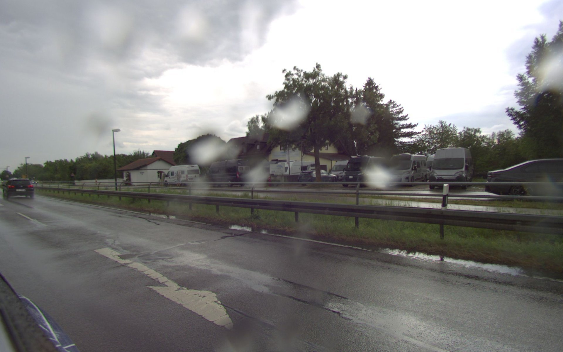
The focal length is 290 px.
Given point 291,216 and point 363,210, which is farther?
point 291,216

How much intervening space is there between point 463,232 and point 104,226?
403 inches

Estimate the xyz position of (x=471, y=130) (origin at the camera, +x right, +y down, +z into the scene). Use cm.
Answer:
(1959, -441, 2950)

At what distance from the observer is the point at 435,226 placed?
23.9 ft

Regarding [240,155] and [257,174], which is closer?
[257,174]

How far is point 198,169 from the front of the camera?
121ft

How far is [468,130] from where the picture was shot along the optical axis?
96.8 ft

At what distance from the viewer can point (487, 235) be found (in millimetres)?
6672

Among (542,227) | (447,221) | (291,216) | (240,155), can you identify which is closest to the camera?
(542,227)

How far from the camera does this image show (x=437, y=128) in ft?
192

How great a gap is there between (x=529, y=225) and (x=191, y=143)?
3878 cm

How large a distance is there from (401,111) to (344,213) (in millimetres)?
61518

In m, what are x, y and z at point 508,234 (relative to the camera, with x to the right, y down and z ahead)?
(5.25, 1.32, 6.64)

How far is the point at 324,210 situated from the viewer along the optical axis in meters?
7.80

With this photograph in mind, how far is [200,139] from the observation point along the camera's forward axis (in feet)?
132

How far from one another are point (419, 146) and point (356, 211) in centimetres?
5971

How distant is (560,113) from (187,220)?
29.1 metres

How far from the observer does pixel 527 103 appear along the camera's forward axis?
24128mm

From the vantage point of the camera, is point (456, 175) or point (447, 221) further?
point (456, 175)

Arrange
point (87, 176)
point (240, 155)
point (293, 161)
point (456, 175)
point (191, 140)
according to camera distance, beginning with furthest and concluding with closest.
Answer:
point (87, 176) → point (240, 155) → point (191, 140) → point (293, 161) → point (456, 175)

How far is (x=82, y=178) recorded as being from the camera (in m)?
59.5

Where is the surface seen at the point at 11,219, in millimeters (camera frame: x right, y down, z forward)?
(-10367, 1698, 11415)

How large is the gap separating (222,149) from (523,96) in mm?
32831
